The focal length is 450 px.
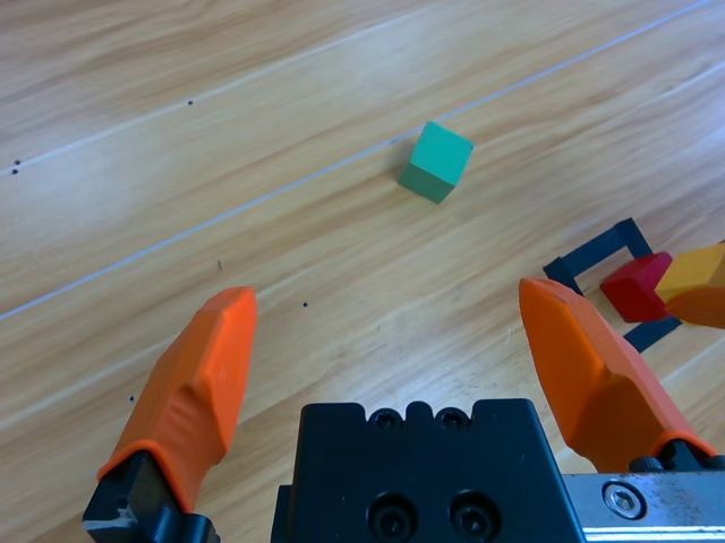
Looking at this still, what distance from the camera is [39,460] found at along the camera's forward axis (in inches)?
11.49

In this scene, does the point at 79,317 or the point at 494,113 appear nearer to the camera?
the point at 79,317

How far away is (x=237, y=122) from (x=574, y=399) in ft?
1.082

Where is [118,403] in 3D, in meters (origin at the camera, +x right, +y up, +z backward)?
(-0.168, -0.089, -0.305)

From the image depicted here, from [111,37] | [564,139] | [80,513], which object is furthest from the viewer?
[564,139]

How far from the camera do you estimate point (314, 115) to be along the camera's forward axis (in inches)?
14.46

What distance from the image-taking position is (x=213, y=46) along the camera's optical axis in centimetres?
36.5

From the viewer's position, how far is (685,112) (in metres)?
0.426

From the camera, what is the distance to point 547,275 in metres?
0.371

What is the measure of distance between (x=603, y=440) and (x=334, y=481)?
0.216 feet

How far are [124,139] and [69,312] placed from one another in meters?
0.136

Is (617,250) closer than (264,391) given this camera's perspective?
No

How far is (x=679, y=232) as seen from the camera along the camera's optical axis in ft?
1.311

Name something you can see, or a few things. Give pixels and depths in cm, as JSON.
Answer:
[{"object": "teal-green cube", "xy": [436, 162], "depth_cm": 33.1}, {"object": "tape square", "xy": [589, 264], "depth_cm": 38.0}]

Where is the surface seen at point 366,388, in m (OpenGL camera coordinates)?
(0.004, -0.085, -0.332)

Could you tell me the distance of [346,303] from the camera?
342mm

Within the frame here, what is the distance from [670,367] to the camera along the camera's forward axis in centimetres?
37.3

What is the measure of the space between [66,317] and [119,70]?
197mm
